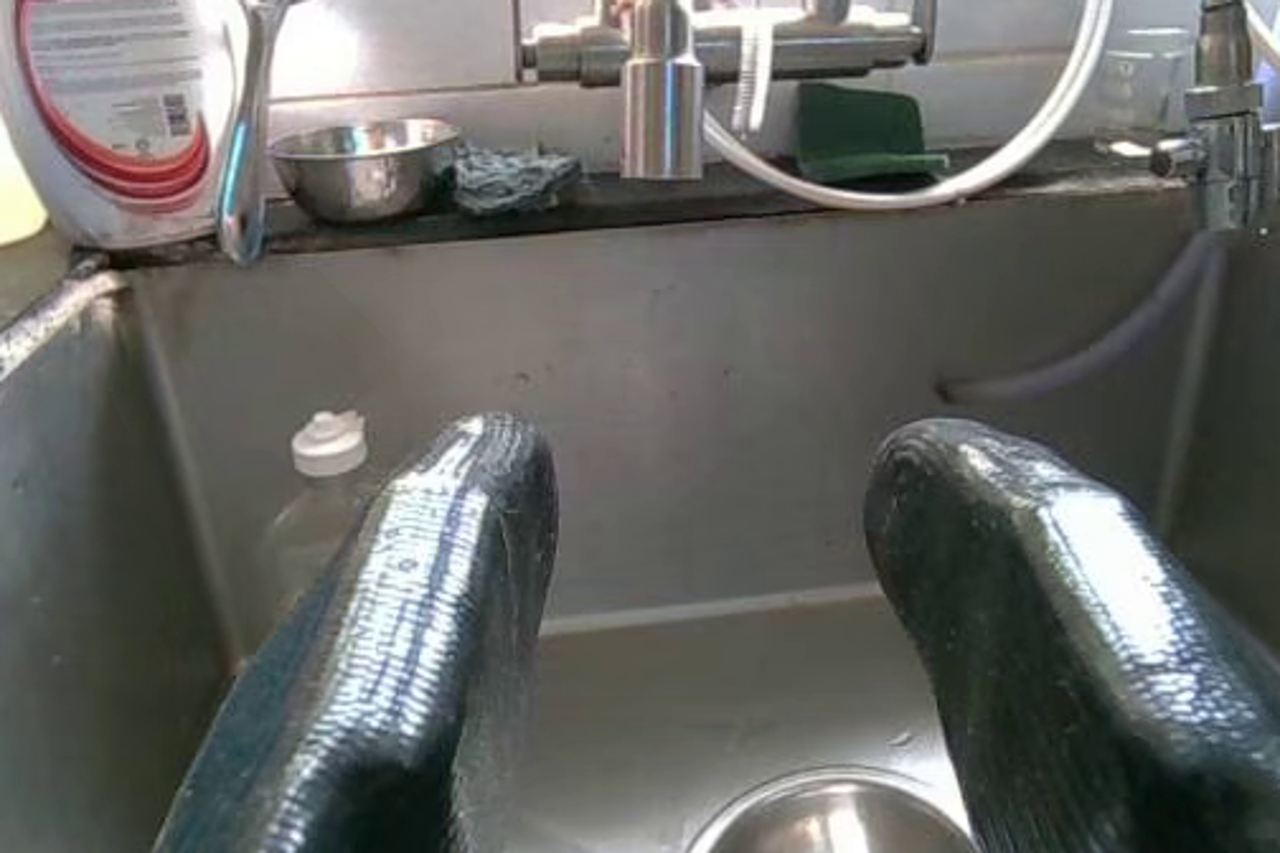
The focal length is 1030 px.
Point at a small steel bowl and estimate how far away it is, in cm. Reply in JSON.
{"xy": [351, 173], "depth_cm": 43.5}
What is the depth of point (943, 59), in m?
0.511
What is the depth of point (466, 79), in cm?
47.9
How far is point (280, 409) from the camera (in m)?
0.468
